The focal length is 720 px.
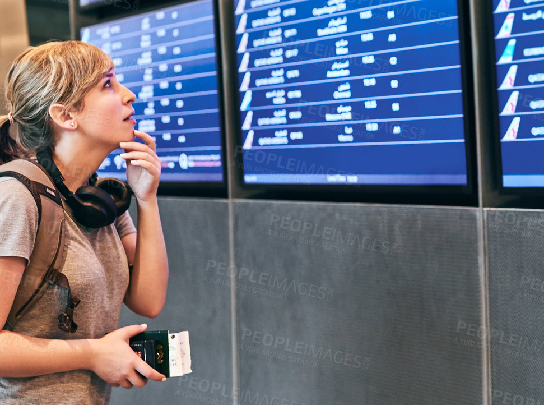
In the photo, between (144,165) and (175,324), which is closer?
(144,165)

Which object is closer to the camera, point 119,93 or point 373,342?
point 119,93

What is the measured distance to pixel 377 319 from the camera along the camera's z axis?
7.21ft

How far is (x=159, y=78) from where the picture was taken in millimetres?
2954

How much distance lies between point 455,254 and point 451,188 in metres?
0.18

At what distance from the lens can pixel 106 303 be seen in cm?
156

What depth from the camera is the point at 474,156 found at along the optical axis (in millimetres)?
1982

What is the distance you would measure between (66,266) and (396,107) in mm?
1101

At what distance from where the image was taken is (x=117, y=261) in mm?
1644

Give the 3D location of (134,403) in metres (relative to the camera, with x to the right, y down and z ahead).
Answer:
(-0.59, 0.86, 3.13)

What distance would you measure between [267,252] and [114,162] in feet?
3.25

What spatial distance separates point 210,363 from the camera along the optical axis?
2785 millimetres

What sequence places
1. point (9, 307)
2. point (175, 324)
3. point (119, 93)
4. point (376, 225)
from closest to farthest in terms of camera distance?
point (9, 307), point (119, 93), point (376, 225), point (175, 324)

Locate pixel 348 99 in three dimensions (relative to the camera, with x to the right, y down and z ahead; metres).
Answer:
(0.24, -0.32, 2.24)

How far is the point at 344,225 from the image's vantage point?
2276 millimetres

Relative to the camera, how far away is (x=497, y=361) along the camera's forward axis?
1910 millimetres

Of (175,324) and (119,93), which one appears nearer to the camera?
(119,93)

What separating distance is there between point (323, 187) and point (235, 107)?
530 mm

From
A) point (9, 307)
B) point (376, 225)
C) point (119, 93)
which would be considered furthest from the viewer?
point (376, 225)

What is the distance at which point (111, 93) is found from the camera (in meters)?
1.57

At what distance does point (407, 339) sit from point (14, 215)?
1.22m

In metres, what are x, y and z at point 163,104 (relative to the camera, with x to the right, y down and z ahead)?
(-0.44, -0.40, 2.95)

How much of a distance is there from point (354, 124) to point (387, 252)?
0.41 meters
